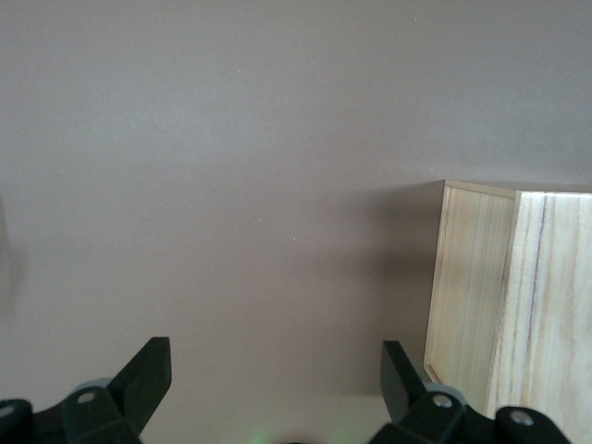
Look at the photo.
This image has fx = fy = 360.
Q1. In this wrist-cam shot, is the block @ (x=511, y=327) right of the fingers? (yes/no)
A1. yes

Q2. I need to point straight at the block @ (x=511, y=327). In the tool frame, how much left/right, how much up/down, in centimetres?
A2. right 26.3, down 8.2

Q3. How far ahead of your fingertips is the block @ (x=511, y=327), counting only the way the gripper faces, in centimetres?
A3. 25.5

